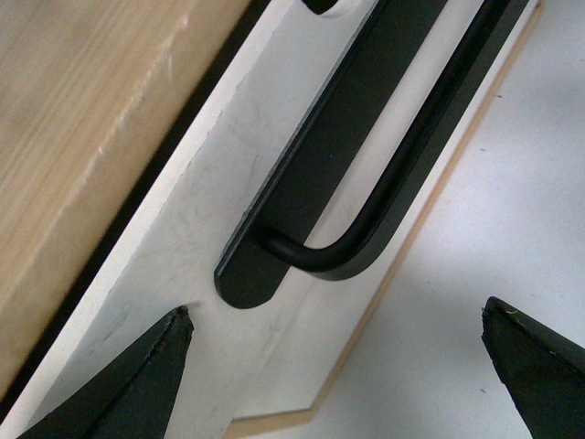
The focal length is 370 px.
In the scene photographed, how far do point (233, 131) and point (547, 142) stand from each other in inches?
9.30

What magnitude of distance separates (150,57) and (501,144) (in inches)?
9.62

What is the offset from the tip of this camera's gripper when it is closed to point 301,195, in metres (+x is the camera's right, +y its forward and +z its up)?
(-0.006, 0.007, 0.030)

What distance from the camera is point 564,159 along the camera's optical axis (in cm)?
22.8

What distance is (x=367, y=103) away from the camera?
115 mm

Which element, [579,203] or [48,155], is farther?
[579,203]

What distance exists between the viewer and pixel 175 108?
0.089m

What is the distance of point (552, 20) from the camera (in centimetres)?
26.5

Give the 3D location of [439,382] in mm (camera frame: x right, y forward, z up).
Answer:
(89, 219, -95)

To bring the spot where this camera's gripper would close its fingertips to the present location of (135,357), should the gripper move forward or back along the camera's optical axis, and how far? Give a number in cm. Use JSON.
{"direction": "back", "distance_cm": 2.4}

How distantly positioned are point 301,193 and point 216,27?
0.048 metres

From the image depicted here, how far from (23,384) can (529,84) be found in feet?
1.048

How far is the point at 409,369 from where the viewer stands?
0.230 m

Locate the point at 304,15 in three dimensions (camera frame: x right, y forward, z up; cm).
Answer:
(0.3, 9.0, 5.2)

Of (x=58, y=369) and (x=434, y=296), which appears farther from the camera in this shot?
(x=434, y=296)

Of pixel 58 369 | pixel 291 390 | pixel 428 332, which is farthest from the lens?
pixel 428 332

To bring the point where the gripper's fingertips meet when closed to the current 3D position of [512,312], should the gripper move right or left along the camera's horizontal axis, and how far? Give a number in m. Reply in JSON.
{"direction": "right", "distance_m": 0.046}

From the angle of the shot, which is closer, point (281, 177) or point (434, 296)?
point (281, 177)

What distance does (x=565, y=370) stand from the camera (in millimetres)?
74

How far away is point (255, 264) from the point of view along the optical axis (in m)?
0.107

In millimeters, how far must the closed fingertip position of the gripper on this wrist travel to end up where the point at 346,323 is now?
136

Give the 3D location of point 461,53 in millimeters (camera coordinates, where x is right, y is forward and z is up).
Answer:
(47, 100, 47)

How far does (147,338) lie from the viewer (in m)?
0.082

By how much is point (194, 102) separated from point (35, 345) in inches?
2.77

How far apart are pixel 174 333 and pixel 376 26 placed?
0.101 metres

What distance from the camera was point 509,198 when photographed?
236 millimetres

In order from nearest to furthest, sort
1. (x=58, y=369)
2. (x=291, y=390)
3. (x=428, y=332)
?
1. (x=58, y=369)
2. (x=291, y=390)
3. (x=428, y=332)
